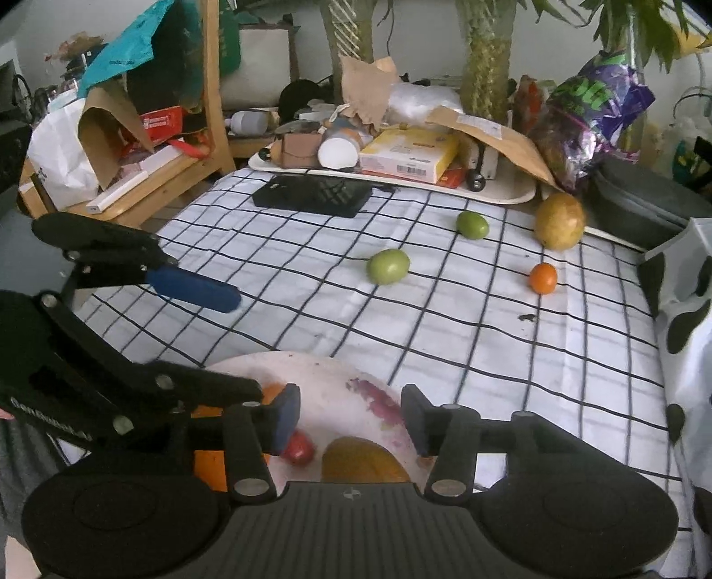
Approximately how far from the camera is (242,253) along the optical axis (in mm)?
345

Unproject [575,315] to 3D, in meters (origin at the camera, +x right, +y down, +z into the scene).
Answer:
(0.188, 0.019, 0.243)

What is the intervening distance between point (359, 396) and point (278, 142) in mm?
411

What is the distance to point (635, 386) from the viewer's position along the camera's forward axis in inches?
7.36

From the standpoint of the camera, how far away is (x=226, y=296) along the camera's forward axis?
190 mm

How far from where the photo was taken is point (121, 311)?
0.981 feet

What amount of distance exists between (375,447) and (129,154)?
965mm

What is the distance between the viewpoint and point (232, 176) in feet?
1.616

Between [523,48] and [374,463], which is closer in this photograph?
[374,463]

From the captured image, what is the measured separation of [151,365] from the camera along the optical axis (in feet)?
0.359

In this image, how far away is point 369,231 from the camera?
35.0 centimetres

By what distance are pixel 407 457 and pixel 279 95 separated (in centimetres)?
103.3

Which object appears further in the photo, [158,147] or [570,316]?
[158,147]

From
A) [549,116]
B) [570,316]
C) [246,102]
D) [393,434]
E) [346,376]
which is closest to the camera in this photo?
[393,434]

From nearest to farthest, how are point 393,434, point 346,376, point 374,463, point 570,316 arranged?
point 374,463 → point 393,434 → point 346,376 → point 570,316

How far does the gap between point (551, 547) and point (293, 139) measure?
0.479 metres

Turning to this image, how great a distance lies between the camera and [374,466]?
146 millimetres

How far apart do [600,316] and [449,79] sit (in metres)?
0.797

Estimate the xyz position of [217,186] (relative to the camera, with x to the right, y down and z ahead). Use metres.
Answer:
(-0.214, -0.163, 0.476)

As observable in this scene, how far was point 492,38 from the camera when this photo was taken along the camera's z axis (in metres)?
0.343

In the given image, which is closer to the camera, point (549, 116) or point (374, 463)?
point (374, 463)

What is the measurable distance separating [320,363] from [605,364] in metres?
0.219

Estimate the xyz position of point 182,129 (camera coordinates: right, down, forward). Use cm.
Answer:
(-45.8, -43.4, 73.8)
